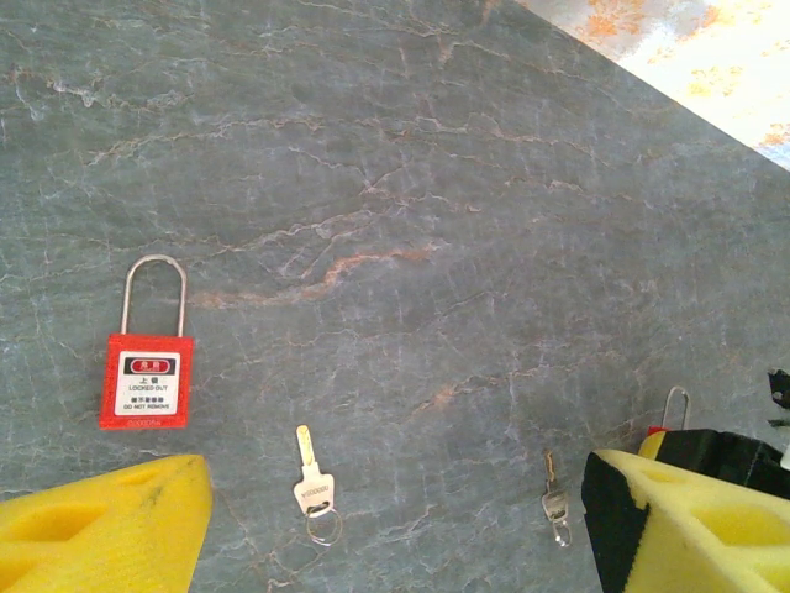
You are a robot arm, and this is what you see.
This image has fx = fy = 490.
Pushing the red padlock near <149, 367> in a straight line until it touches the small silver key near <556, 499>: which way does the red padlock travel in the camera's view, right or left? right
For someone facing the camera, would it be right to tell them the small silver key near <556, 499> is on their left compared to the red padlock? yes
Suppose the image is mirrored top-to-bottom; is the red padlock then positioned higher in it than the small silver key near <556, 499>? no
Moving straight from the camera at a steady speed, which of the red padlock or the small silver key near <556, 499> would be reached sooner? the red padlock
